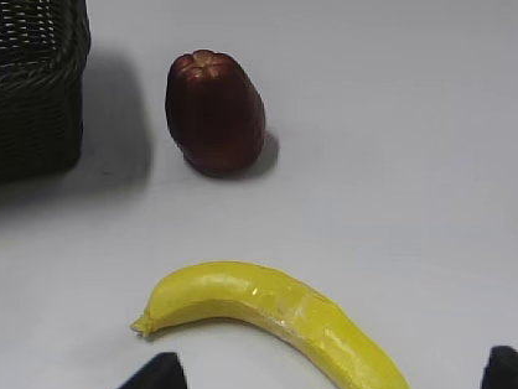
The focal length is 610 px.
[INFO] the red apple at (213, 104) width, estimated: 0.07m
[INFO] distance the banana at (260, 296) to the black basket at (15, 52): 0.33m
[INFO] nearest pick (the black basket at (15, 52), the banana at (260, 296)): the banana
